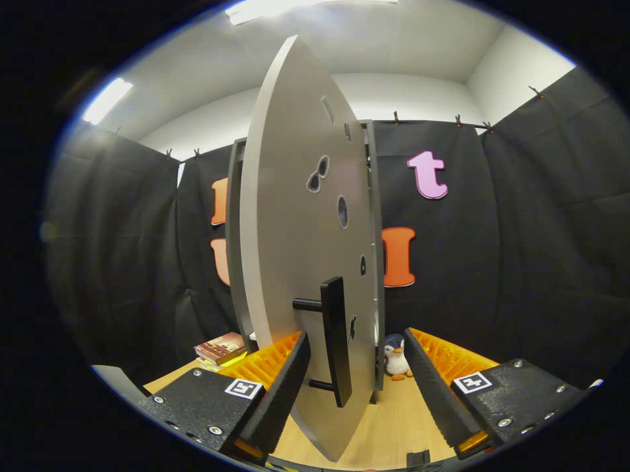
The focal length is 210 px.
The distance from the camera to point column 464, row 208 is 95 cm.
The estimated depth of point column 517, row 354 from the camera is 61 cm.
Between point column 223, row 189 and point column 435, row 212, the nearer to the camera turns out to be point column 435, row 212.
